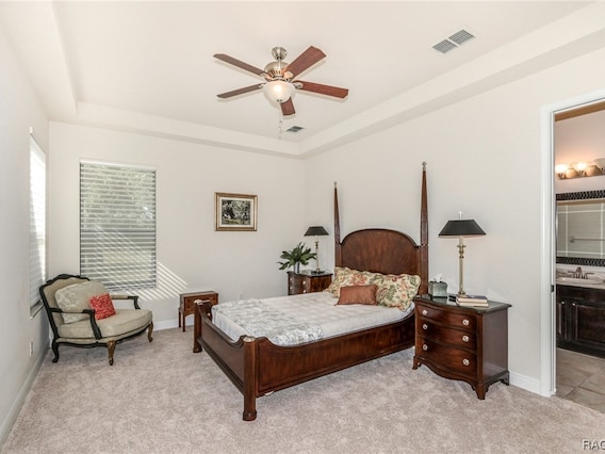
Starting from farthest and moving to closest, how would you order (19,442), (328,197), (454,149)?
(328,197) → (454,149) → (19,442)

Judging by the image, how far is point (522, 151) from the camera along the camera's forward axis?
10.5ft

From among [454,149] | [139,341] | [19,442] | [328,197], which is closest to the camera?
[19,442]

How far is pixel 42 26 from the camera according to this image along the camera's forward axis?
2.57 m

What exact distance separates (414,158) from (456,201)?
0.87m

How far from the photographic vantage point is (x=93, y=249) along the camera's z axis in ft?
16.4

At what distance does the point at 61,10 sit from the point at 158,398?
10.9 feet

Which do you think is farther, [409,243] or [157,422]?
[409,243]

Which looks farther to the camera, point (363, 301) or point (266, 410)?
point (363, 301)

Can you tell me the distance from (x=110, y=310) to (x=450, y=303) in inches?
163

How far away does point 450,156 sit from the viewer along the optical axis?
391 cm

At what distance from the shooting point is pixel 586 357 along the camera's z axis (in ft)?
12.7

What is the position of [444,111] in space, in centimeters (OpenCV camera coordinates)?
(173, -140, 395)

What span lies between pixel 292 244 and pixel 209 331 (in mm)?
3111

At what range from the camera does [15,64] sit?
2.88m

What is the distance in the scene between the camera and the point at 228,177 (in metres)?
6.02

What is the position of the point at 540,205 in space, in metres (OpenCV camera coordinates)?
(2.25, -0.21, 3.05)

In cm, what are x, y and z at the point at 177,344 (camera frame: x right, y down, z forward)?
(-169, 160, 457)

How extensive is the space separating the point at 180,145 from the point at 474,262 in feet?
15.5

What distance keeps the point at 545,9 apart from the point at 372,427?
11.6 feet

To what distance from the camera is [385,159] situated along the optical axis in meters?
4.82

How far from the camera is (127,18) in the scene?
2.73 meters

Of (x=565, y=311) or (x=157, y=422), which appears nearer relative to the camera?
(x=157, y=422)
